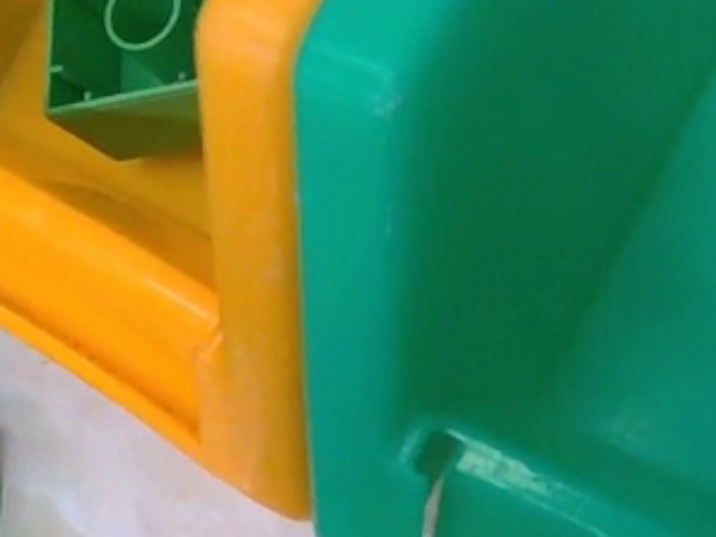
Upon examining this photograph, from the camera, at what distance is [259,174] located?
0.078 m

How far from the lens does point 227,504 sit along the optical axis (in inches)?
6.26

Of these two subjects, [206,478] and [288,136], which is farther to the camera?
[206,478]

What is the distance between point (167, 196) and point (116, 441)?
0.044 metres

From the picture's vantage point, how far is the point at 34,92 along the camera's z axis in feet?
0.609

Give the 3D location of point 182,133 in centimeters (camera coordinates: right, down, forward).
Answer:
(-2.9, -2.2, 16.5)

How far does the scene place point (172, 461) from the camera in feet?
0.544

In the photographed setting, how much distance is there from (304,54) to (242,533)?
0.345 feet

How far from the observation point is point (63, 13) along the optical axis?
16.0 centimetres

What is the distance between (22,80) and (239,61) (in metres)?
0.127

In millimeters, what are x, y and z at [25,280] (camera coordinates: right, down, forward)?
(-42, 2, 127)

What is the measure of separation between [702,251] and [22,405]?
0.412 feet

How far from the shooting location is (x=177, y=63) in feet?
0.524

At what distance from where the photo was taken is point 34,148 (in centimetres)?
18.0

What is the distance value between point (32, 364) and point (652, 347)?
0.384 ft

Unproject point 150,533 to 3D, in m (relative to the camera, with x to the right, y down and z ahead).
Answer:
(-0.035, 0.045, 0.163)

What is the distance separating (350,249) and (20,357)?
0.126 m

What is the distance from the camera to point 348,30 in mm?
70

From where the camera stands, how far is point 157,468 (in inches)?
6.55
